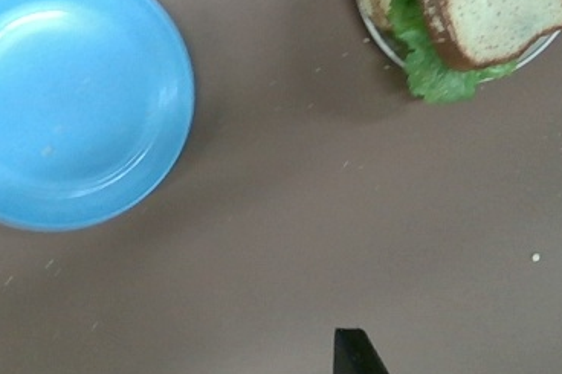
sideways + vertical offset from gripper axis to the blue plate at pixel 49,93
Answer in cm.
Left 10.0 cm, then up 5.6 cm
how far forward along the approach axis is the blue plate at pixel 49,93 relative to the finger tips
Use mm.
277 mm
